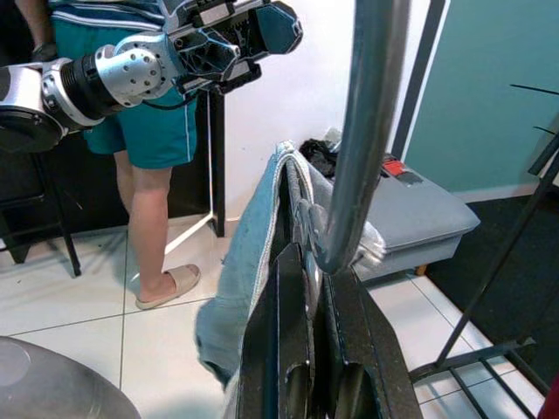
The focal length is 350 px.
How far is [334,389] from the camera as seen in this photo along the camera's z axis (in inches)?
2.55

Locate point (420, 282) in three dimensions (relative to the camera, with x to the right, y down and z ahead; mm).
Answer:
(536, 293, 1339)

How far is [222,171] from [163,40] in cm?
98.5

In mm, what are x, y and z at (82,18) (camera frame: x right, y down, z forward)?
(-413, -392, 743)

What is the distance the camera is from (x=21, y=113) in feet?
0.994

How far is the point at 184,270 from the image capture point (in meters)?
1.225

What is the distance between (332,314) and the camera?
71mm

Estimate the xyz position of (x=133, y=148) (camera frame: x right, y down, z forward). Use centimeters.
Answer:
(-36.0, -13.9, 87.1)

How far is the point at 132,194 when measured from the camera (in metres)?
1.084

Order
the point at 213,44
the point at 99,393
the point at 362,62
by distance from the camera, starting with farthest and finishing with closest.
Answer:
1. the point at 99,393
2. the point at 213,44
3. the point at 362,62

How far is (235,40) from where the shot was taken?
0.248 m

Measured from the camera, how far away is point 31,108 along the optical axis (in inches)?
12.05

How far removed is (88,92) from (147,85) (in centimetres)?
5.2

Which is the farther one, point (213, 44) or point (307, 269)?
point (213, 44)

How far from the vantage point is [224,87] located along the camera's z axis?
0.911 feet

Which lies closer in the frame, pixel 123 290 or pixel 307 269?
pixel 307 269

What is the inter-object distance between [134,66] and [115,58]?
0.018 metres

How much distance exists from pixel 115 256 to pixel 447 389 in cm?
118.9

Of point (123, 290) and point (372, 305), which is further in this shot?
point (123, 290)

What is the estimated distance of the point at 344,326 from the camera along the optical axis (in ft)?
0.224

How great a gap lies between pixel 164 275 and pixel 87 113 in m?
0.909

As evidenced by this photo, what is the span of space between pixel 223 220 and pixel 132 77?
1.111 metres

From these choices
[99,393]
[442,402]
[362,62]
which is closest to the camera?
[362,62]
